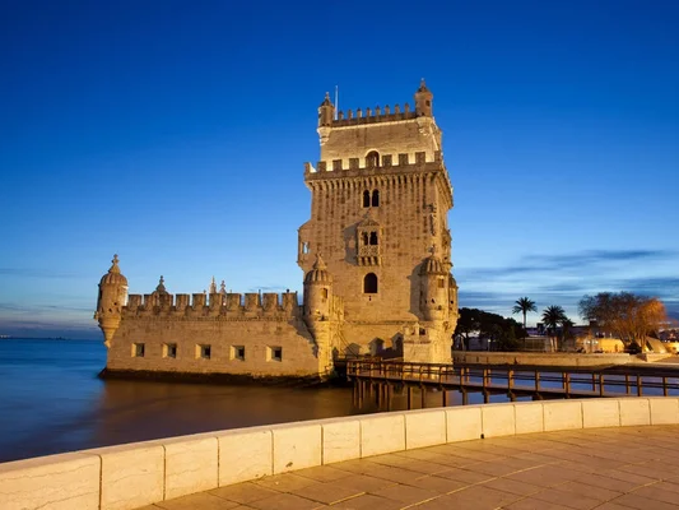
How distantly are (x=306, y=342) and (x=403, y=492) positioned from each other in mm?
28241

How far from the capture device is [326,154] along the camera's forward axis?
4086cm

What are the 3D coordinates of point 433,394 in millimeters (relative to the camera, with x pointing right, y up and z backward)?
(5817, -8615, -33469)

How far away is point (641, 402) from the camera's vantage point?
11680 mm

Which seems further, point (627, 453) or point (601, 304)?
point (601, 304)

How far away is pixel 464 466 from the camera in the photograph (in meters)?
7.67

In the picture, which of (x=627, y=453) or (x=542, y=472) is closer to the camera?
(x=542, y=472)

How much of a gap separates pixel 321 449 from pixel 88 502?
3.10m

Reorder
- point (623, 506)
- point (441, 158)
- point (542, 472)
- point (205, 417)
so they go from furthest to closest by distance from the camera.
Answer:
point (441, 158) > point (205, 417) > point (542, 472) > point (623, 506)

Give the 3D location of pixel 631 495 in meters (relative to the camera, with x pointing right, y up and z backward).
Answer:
(3.46, -2.85, -6.48)

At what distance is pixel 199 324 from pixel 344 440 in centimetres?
3088

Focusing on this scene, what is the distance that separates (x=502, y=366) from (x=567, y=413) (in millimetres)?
12342

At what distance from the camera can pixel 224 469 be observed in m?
6.44

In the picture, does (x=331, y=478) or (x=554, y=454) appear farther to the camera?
(x=554, y=454)

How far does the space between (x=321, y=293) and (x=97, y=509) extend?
93.4ft

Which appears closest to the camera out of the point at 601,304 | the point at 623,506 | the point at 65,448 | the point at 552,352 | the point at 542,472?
the point at 623,506

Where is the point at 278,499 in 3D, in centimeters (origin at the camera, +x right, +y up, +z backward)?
(-68, -272, -600)

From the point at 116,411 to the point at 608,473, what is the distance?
84.2 feet

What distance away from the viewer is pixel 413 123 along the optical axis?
39.2 m

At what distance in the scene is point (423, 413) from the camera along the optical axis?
891 centimetres

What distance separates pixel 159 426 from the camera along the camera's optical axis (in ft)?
77.4

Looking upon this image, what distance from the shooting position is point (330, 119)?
41.4 meters

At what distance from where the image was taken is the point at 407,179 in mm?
37696
